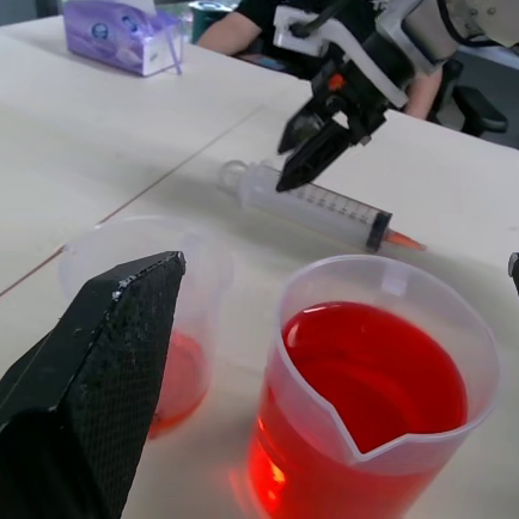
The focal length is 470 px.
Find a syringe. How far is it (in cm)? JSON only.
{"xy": [359, 225], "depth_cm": 40.3}
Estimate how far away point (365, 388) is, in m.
0.232
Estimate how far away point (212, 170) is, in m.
0.475
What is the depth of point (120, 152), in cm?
47.0
